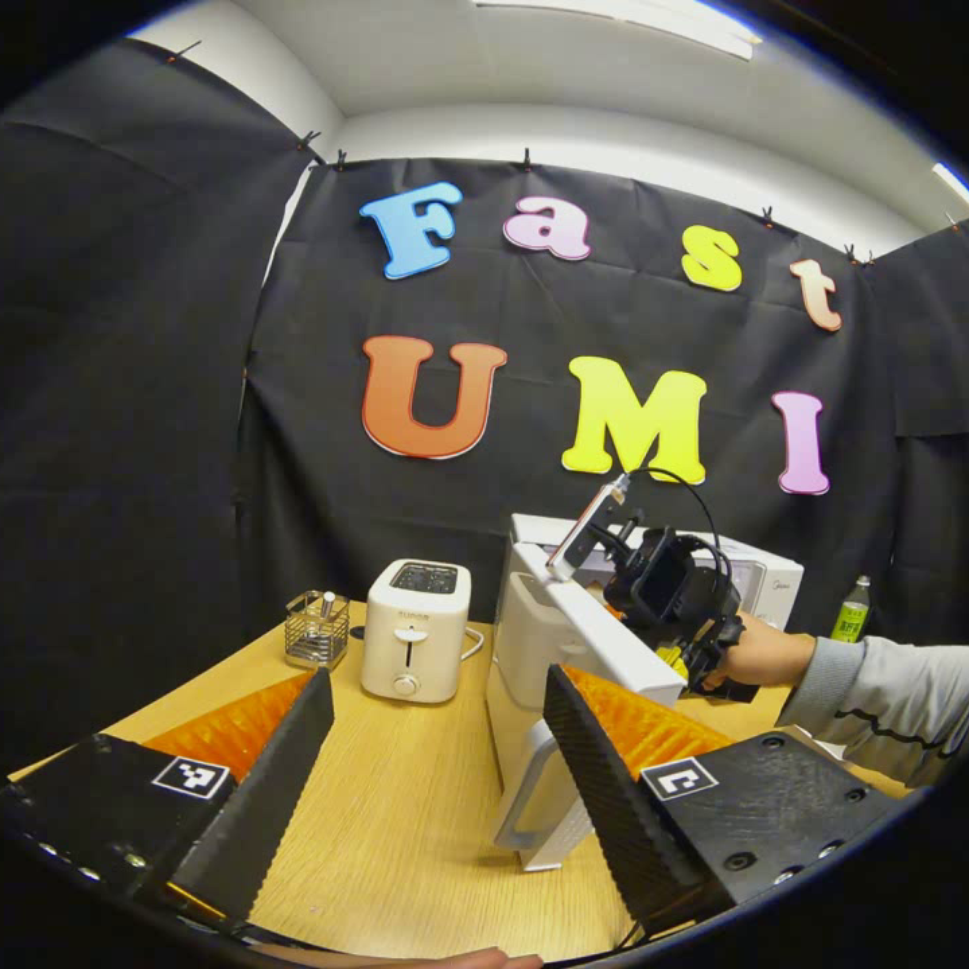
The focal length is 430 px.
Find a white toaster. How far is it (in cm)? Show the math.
Position in the image: (417, 600)
Edge pixels: (365, 623), (464, 637)
Apparent size = √((464 − 365)² + (637 − 623)²) = 100 px
True size ≈ 11.1 cm
Distance from the camera = focal length × true size / apparent size = 430 × 11.1 / 100 = 47.7 cm
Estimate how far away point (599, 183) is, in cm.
84.3
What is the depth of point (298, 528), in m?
0.861
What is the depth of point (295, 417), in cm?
83.7
